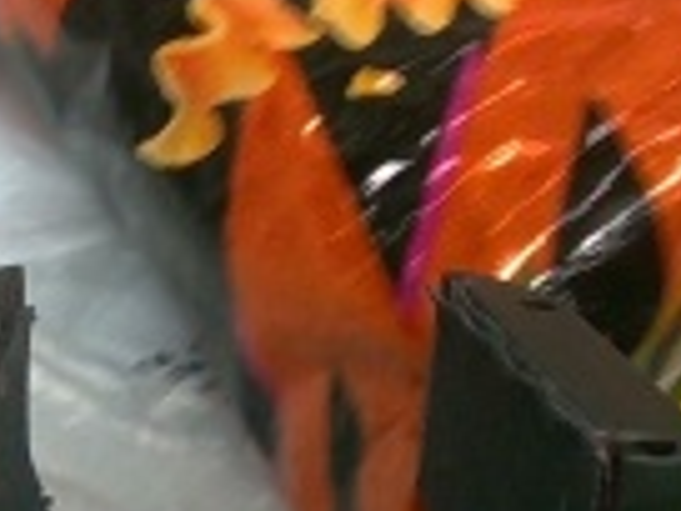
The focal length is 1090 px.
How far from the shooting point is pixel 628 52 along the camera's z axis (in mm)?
138

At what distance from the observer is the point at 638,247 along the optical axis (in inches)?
5.09

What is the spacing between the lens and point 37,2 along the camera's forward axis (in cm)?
17.4

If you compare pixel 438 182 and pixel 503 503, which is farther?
pixel 438 182

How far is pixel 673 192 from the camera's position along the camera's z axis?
13.0cm

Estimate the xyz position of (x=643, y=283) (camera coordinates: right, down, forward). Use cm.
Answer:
(3.3, 0.3, 12.9)

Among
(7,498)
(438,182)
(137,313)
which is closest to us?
(7,498)

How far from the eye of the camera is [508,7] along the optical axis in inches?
5.68

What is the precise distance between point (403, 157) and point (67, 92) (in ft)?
0.206

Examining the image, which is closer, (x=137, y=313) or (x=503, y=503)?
(x=503, y=503)

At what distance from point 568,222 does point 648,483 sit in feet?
0.184

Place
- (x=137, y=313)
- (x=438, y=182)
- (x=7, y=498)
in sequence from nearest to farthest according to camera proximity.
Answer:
(x=7, y=498) → (x=438, y=182) → (x=137, y=313)

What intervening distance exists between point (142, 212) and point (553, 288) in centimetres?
6.3

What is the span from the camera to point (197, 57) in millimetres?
153

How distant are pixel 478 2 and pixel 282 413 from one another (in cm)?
5.8

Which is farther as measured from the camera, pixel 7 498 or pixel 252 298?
pixel 252 298

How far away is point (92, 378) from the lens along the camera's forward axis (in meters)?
0.177

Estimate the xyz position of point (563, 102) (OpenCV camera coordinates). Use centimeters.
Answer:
(2.5, -1.8, 13.6)

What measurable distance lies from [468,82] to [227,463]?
68mm

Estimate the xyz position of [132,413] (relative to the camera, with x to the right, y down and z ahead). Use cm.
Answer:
(-3.4, 2.6, 17.4)

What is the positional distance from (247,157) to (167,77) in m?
0.020

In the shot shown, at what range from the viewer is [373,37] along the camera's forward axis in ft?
0.479

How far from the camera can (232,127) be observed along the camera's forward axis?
0.479 ft
